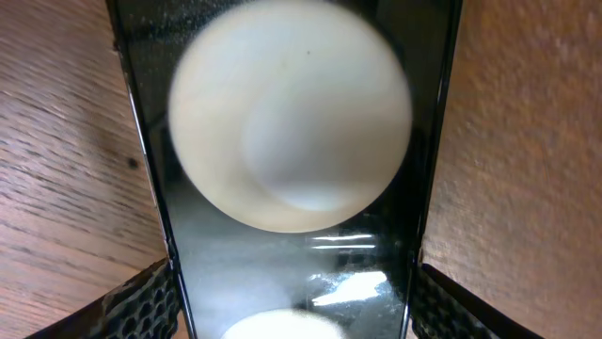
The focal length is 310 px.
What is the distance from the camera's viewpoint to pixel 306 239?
85 millimetres

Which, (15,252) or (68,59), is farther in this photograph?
(15,252)

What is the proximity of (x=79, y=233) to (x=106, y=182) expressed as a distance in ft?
0.07

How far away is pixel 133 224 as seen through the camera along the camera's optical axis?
0.09 meters

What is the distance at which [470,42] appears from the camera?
7.2cm

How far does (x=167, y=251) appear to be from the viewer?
0.09 metres

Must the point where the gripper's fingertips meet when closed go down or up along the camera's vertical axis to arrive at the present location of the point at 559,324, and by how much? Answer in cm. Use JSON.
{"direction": "down", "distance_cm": 2.1}

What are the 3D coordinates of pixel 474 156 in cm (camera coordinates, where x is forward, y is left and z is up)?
(8.3, -4.7, 0.4)

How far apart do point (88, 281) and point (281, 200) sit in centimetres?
7.5

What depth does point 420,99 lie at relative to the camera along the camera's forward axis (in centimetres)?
7.2

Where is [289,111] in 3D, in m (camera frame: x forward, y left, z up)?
(0.070, 0.003, 0.013)

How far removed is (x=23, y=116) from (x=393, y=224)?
0.338 feet

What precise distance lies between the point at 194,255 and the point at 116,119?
1.66 inches

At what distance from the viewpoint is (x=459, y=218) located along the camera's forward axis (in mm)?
91

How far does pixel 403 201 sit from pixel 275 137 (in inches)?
1.50

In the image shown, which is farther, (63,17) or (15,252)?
(15,252)

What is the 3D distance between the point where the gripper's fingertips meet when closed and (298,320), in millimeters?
14

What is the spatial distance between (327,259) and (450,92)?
0.06m

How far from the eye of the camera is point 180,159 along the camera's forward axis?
75mm

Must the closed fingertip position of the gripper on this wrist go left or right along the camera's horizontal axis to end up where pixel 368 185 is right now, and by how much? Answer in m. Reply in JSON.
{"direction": "right", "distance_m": 0.018}

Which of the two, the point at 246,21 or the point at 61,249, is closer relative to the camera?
the point at 246,21

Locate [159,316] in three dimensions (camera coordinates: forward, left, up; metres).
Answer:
(0.081, 0.038, -0.039)

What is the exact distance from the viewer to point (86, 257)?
0.317ft

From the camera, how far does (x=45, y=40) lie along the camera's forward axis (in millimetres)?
73

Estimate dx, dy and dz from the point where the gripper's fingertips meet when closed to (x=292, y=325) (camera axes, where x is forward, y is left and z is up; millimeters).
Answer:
(1, 2, -15)
